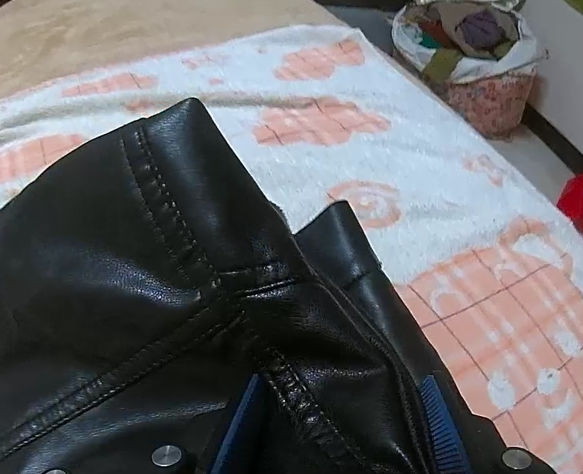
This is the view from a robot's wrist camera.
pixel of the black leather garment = <135, 302>
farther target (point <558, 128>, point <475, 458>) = Point <558, 128>
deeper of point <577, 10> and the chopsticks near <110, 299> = No chopsticks in this image
